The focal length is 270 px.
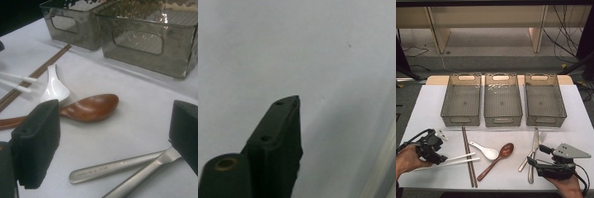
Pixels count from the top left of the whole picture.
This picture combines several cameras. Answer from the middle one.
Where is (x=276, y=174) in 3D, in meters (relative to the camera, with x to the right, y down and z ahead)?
(-0.005, 0.019, 0.070)

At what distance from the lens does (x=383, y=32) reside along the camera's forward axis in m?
0.126

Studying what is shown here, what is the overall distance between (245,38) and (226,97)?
0.031 metres

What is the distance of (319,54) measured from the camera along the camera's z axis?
133 millimetres

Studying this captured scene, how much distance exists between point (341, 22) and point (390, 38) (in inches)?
1.01

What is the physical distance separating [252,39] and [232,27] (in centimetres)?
1.2

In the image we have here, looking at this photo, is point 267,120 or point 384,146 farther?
point 384,146

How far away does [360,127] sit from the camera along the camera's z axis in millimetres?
129

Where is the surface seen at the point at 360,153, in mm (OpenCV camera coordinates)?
(32, 27, 130)

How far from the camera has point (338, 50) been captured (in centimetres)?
13.1

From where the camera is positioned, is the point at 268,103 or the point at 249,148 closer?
the point at 249,148

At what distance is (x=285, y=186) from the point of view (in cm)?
7.4

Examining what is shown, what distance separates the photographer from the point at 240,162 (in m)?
0.069

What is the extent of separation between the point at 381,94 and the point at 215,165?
0.087m

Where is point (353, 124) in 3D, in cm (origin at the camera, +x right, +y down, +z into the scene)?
(2.9, 1.3, 13.0)

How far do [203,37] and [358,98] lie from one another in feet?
0.281

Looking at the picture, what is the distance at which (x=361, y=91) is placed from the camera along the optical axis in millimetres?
129

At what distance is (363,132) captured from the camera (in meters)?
0.129

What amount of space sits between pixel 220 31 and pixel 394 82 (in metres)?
0.092

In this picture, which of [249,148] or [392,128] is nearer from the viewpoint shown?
[249,148]

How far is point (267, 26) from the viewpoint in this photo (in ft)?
0.453
